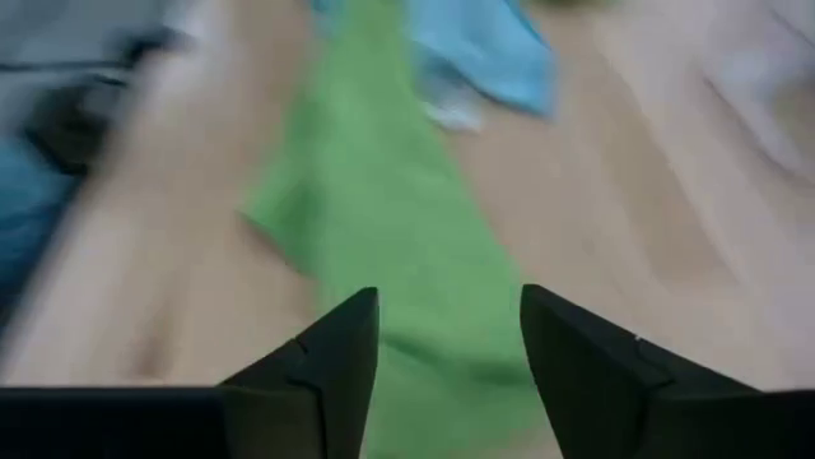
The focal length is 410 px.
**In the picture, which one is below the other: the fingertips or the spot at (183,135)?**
The fingertips.

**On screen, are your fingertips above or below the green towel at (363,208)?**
Below.

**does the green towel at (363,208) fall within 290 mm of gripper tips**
Yes.

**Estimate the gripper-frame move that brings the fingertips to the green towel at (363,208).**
4.1 cm to the left, 2.6 cm down and 16.6 cm forward.

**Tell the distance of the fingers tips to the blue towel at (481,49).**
About 30.1 cm.

